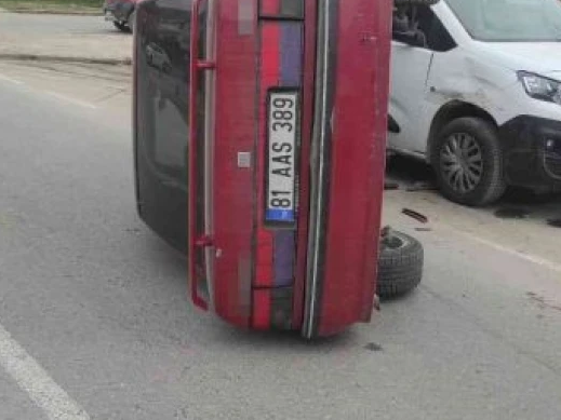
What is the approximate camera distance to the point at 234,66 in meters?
3.76

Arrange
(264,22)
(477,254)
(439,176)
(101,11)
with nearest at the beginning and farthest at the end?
(264,22)
(477,254)
(439,176)
(101,11)

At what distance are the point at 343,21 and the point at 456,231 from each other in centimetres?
289

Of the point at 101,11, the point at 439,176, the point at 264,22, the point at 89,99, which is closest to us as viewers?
the point at 264,22

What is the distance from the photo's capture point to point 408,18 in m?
7.01

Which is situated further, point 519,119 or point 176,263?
point 519,119

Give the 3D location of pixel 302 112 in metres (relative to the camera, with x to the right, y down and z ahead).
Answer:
(0.09, -0.43, 3.84)

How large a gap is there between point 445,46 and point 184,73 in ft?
10.7

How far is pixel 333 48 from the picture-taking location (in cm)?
375

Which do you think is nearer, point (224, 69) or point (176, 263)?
point (224, 69)

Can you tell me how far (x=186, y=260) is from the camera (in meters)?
5.36

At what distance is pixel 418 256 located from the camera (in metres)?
4.93

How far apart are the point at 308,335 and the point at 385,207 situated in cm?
278

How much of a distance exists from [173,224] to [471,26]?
3.39 meters

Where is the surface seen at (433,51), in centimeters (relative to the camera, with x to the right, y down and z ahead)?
(125, -129, 710)

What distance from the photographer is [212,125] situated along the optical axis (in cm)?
387

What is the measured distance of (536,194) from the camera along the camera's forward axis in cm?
741

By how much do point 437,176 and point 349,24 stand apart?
3.62 m

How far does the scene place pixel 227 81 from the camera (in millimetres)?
3784

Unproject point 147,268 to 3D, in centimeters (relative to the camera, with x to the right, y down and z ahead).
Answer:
(-79, 34, 530)

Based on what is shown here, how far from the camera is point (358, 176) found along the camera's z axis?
3952 millimetres

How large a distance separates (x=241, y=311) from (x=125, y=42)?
53.7 ft

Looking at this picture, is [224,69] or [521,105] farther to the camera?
[521,105]
